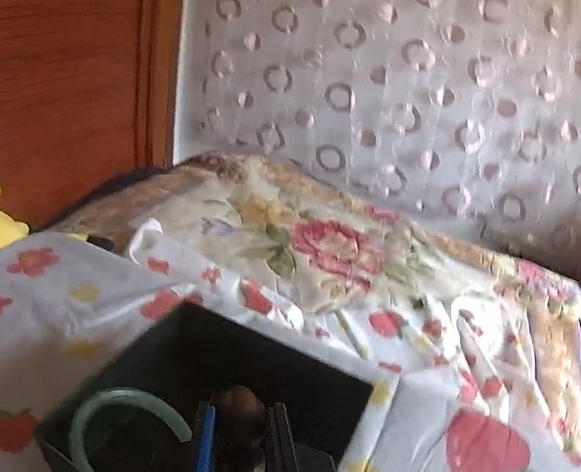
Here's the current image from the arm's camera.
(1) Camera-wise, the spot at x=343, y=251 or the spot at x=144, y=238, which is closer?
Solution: spot at x=144, y=238
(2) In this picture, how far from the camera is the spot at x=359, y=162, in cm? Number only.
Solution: 200
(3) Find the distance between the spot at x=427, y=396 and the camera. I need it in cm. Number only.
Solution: 28
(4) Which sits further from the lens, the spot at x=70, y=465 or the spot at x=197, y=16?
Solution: spot at x=197, y=16
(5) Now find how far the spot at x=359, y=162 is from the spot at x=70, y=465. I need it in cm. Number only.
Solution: 197
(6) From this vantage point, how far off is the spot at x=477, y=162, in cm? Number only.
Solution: 177
